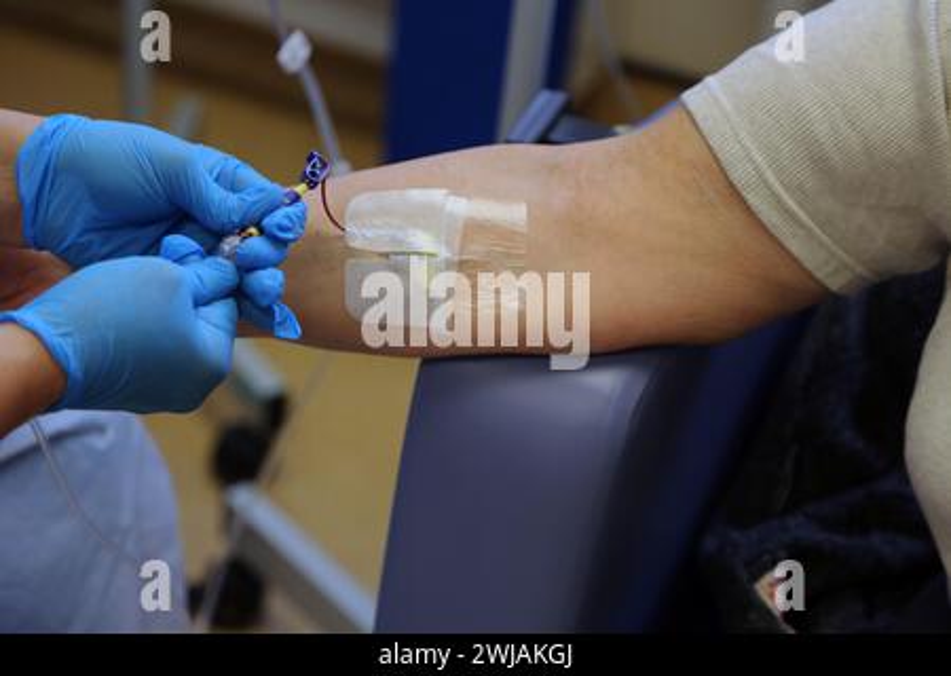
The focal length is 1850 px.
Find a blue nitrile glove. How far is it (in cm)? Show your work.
Pixel: (142, 197)
Opposite edges: (17, 167), (301, 233)
Size in the image = sqrt((301 - 17)**2 + (233 - 167)**2) = 292 px
Actual size ~ 15.3 cm
Distance from the camera = focal length * actual size / size in the image = 1850 * 15.3 / 292 = 96.9 cm
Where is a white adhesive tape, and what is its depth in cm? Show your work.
Pixel: (434, 224)
Opposite edges: (345, 220), (527, 229)
Size in the image = sqrt((527 - 345)**2 + (229 - 220)**2) = 182 px
Actual size ~ 9.7 cm
Distance from the camera = focal length * actual size / size in the image = 1850 * 9.7 / 182 = 98.6 cm
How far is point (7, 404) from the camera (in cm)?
85.7
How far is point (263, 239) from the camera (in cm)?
93.2
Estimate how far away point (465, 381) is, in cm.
97.0
